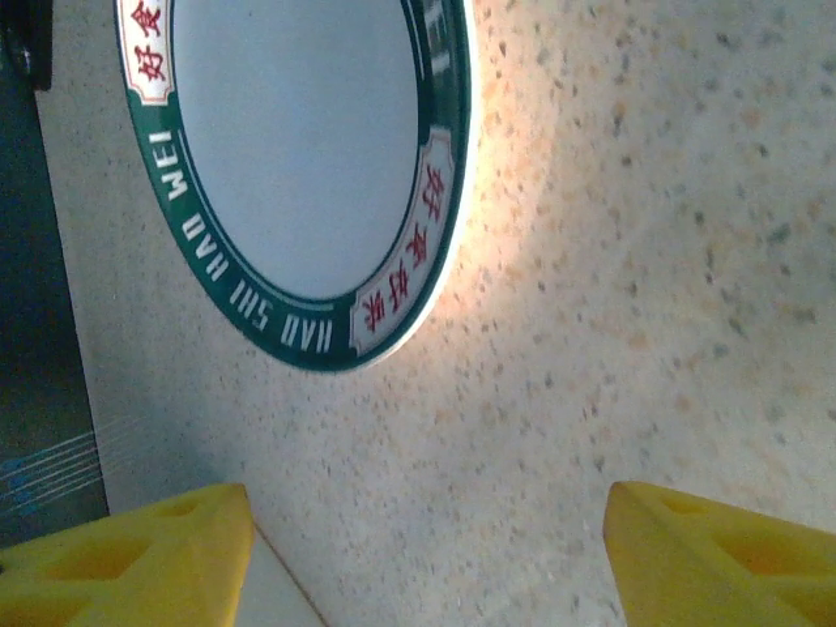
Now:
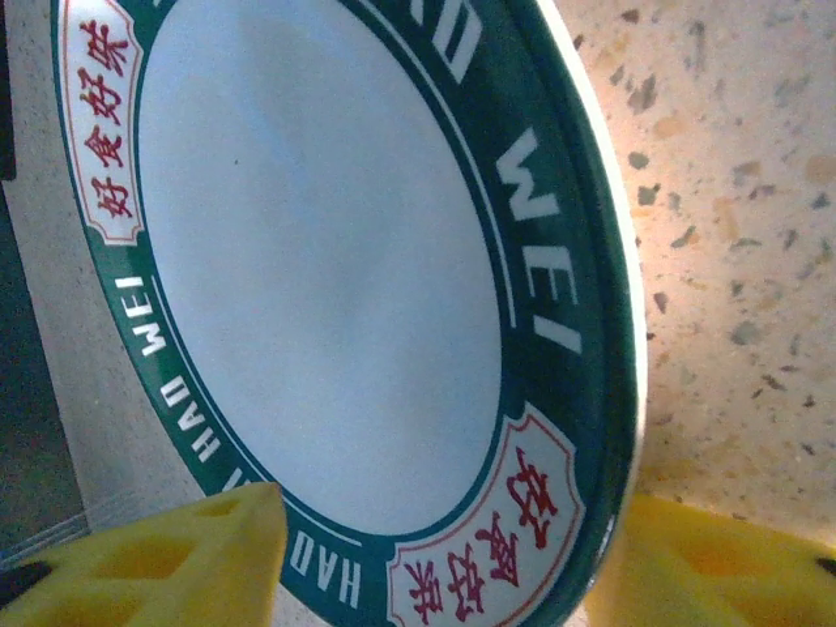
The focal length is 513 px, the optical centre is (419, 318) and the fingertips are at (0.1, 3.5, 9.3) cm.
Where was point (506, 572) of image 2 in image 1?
[421, 257]
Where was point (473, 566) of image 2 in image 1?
[403, 271]
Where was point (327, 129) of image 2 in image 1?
out of view
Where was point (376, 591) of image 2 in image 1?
[342, 332]
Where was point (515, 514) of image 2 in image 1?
[426, 213]
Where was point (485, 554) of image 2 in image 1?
[410, 257]
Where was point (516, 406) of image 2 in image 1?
[426, 134]
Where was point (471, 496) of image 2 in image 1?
[403, 223]
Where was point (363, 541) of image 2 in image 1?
[335, 304]
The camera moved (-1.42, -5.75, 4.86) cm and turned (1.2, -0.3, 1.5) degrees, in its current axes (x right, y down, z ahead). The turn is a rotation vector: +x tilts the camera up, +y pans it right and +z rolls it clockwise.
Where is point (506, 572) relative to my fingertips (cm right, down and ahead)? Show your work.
Same point in image 1: (421, 257)
Lens distortion: small
With the camera's turn undone = (421, 257) rotated by (-1.2, 0.3, -1.5) degrees = (422, 268)
Disparity in y = 268 - 572 = -304 px
Pixels from centre = 268 - 318 = -50 px
Depth = (focal length × move down - pixels from centre × move ahead) / disparity = (513 × (-5.75) - (-50) × 4.86) / (-304) = (-2949.75 - (-243)) / (-304) = -2706.75 / (-304) = 8.9 cm
Right of the camera = (x - centre x) × depth / focal length = (506 - 419) × 8.9 / 513 = 1.5 cm
Down from the camera = (y - centre y) × depth / focal length = (572 - 318) × 8.9 / 513 = 4.4 cm
Offset = (right, down, depth) - fingertips = (1.5, 4.4, 8.9) - (0.1, 3.5, 9.3) = (1.4, 0.9, -0.4) cm
Between the fingers? yes
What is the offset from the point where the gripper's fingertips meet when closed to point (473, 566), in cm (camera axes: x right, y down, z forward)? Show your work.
Same point in image 1: (403, 271)
Lens distortion: small
With the camera's turn undone = (403, 271) rotated by (-1.2, 0.3, -1.5) degrees = (405, 282)
Disparity in y = 282 - 566 = -284 px
Pixels from centre = 282 - 318 = -36 px
Depth = (focal length × move down - pixels from centre × move ahead) / disparity = (513 × (-5.75) - (-36) × 4.86) / (-284) = (-2949.75 - (-174.96)) / (-284) = -2774.79 / (-284) = 9.8 cm
Right of the camera = (x - centre x) × depth / focal length = (473 - 419) × 9.8 / 513 = 1.0 cm
Down from the camera = (y - centre y) × depth / focal length = (566 - 318) × 9.8 / 513 = 4.7 cm
Offset = (right, down, depth) - fingertips = (1.0, 4.7, 9.8) - (0.1, 3.5, 9.3) = (0.9, 1.2, 0.5) cm
Between the fingers? maybe
